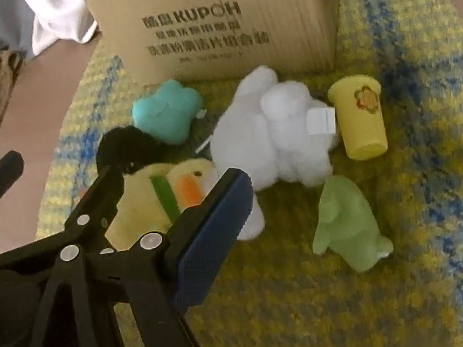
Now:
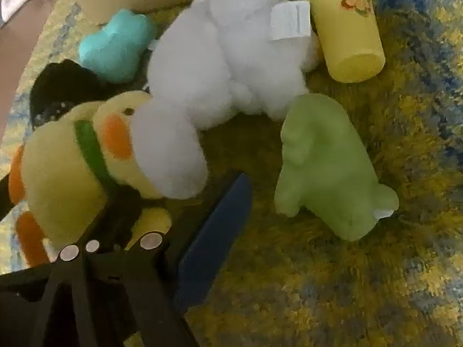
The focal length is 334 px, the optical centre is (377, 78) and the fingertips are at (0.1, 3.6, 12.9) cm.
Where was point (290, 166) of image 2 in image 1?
[323, 224]
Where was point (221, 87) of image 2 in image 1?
[270, 163]
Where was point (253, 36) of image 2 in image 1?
[293, 130]
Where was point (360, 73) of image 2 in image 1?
[370, 154]
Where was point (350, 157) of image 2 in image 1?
[362, 219]
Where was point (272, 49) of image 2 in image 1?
[308, 140]
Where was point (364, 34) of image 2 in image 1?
[373, 129]
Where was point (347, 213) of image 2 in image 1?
[359, 254]
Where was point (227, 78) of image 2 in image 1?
[274, 158]
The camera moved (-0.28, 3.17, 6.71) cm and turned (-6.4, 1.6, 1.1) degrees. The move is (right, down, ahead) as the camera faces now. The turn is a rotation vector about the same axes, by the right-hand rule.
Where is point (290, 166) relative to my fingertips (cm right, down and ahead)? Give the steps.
Match in image 1: (323, 224)
Lens distortion: large, but it mostly cancels out here
Without the rotation = (323, 224) rotated by (6.4, -1.6, -1.1) degrees = (318, 183)
Disparity in x = 318 - 290 = 28 px
Pixels from centre = 318 - 377 = -59 px
Depth = (focal length * move right - pixels from centre * move ahead) / disparity = (334 * (-0.28) - (-59) * 6.71) / 28 = (-93.52 - (-395.89)) / 28 = 302.37 / 28 = 10.8 cm
Right of the camera ≈ -3.0 cm
Down from the camera ≈ 3.0 cm
From the fingertips = (right, down, depth) - fingertips = (-3.0, 3.0, 10.8) - (0.1, 3.6, 12.9) = (-3.1, -0.6, -2.1) cm
Between the fingers? maybe
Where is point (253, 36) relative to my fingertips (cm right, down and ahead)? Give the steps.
Match in image 1: (293, 130)
Lens distortion: too large to triangulate
Estimated depth ≈ 14.3 cm
Right of the camera ≈ -5.7 cm
Down from the camera ≈ -1.9 cm
From the fingertips = (right, down, depth) - fingertips = (-5.7, -1.9, 14.3) - (0.1, 3.6, 12.9) = (-5.8, -5.5, 1.4) cm
Between the fingers? no
